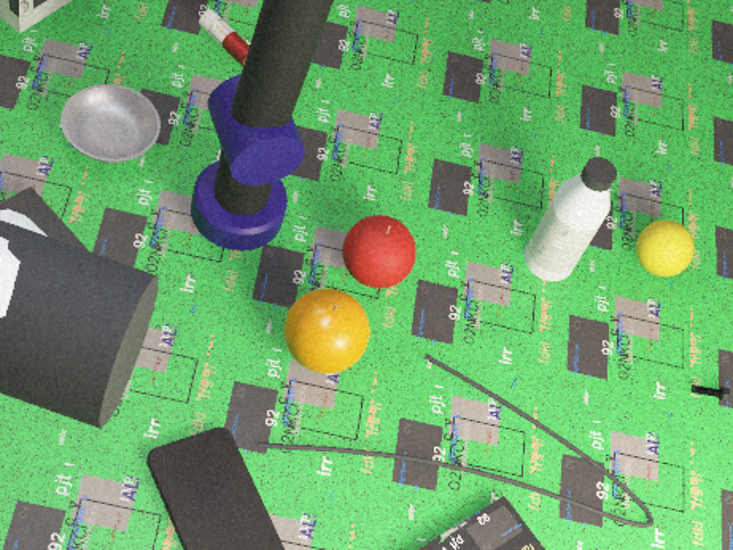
(1) Depth to the bowl at [110, 123], please. (Unit: m) Roughly is fine. Return JSON.
Solution: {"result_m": 1.3}
(2) Say how far the ball at [665, 248] is from pixel [468, 83]. (Unit: m) Roughly is fine. Return JSON.
Solution: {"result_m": 0.3}
(3) Judge whether pixel [552, 539] lies more than 0.86 m away from the camera. Return JSON.
Solution: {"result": true}
(4) 2 m — is the phone at [221, 523] closer than that to the camera? Return JSON.
Solution: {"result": true}
(5) Please determine how far apart the bowl at [110, 123] and pixel [194, 495] are. (Unit: m) Roughly is fine. Return JSON.
Solution: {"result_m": 0.4}
